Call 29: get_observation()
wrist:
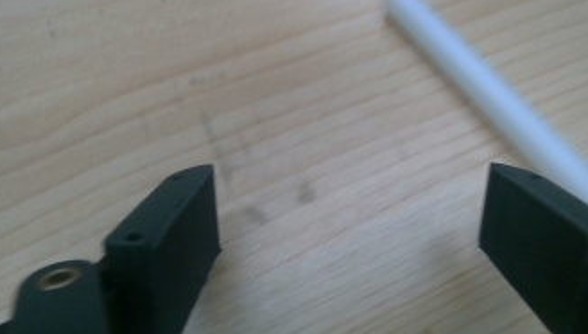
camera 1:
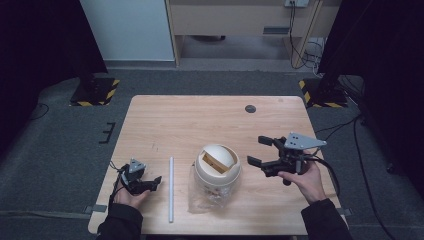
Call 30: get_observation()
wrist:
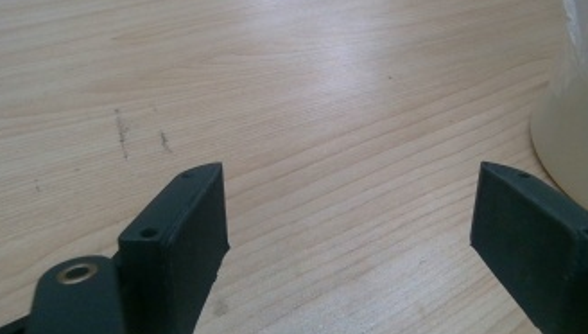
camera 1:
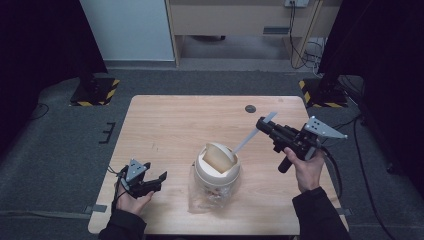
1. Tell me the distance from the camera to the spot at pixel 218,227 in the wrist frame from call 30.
about 0.10 m
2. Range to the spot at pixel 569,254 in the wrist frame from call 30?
about 0.07 m
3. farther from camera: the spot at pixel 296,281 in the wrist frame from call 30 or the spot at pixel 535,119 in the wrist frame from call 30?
the spot at pixel 535,119 in the wrist frame from call 30
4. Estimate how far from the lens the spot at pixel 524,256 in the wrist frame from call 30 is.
about 0.08 m
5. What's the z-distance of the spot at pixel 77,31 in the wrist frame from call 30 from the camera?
about 0.29 m
